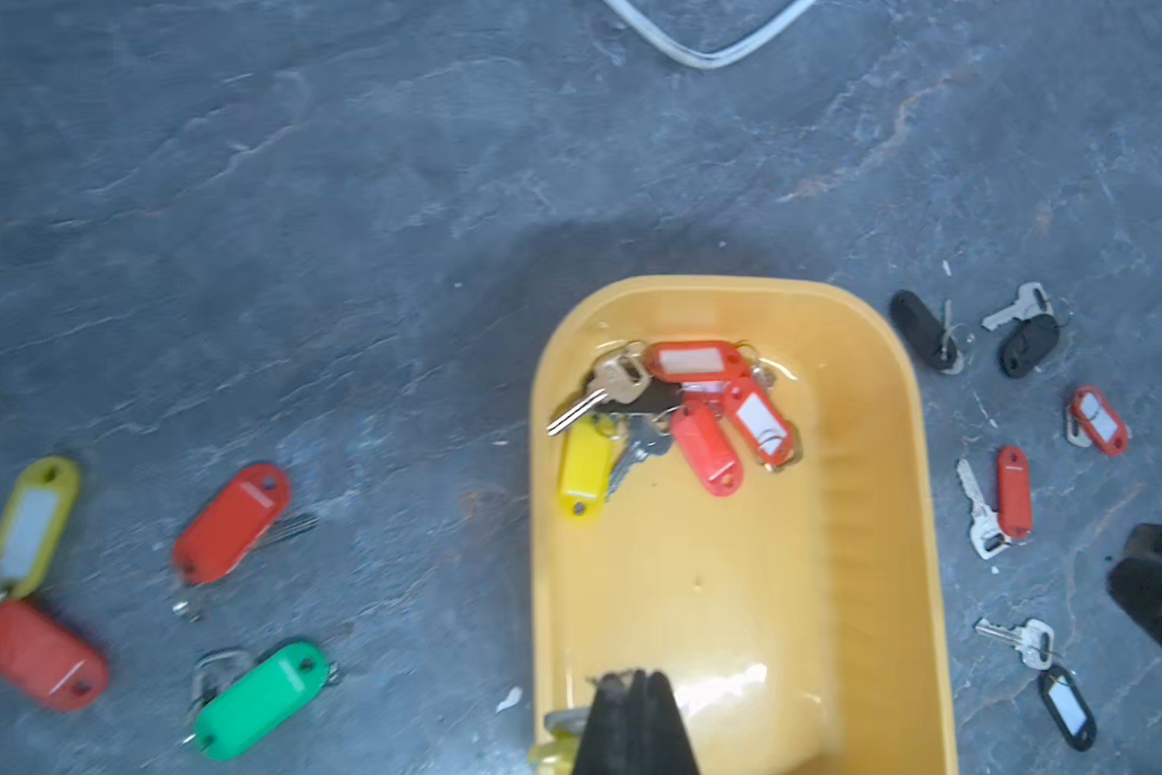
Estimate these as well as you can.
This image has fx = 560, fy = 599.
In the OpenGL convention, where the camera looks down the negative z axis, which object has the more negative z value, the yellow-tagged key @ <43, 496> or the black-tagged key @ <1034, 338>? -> the black-tagged key
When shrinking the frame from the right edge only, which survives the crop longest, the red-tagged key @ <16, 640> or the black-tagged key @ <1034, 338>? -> the red-tagged key
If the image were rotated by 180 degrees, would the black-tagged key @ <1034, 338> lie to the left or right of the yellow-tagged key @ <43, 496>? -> left
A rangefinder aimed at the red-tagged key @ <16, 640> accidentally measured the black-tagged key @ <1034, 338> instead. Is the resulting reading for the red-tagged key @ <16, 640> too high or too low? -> too high
